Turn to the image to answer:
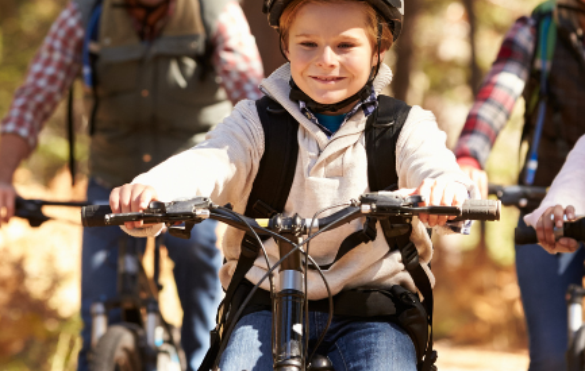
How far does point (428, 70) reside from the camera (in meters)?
58.6

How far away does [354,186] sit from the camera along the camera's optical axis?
7.54 m

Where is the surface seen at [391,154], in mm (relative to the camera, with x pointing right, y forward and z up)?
(287, 7567, 91)

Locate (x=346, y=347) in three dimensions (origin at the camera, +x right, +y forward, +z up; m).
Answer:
(0.15, 7.30, -0.46)

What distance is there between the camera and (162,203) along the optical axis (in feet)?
21.8

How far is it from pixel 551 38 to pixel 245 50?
150cm

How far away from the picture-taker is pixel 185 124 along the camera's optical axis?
12.0m

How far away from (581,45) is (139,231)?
467cm

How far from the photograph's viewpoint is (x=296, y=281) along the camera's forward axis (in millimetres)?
6783

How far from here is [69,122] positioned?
12562 millimetres

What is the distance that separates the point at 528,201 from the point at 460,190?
13.3 ft

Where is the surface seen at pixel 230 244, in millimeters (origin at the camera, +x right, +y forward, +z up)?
(-184, 7684, -176)

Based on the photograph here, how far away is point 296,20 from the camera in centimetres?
756

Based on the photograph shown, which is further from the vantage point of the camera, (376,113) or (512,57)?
(512,57)

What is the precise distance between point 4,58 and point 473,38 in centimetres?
851

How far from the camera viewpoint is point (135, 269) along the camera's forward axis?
11.3m

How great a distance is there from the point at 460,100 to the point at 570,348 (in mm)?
63286

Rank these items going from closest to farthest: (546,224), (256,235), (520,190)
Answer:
(256,235)
(546,224)
(520,190)

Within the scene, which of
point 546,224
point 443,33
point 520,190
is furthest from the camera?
point 443,33

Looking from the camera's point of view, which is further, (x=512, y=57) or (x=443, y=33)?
(x=443, y=33)

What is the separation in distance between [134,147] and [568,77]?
2.08m

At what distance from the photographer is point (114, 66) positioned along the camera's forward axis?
12.0m
